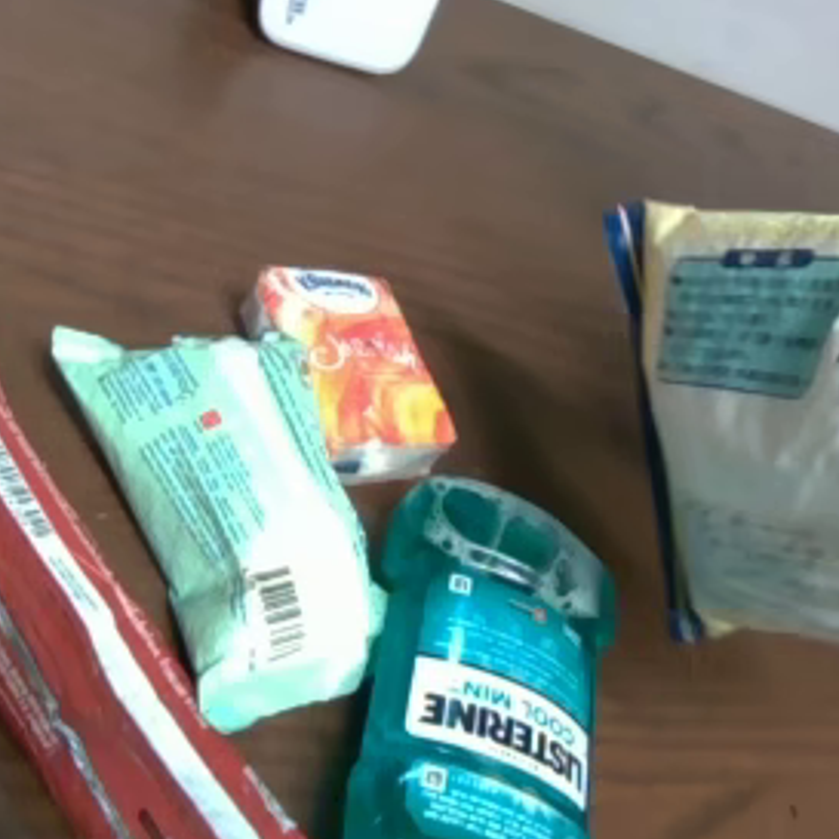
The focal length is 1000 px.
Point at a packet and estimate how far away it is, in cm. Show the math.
Position in the image: (195, 404)
Edges: (173, 344), (321, 699)
Apparent size = √((321 - 173)² + (699 - 344)²) = 385 px
Physical size ≈ 10.3 cm
Depth = focal length × physical size / apparent size = 1000 × 10.3 / 385 = 26.8 cm
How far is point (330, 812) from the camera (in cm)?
26.4
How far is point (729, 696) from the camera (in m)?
0.36
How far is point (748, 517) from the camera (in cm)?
25.0
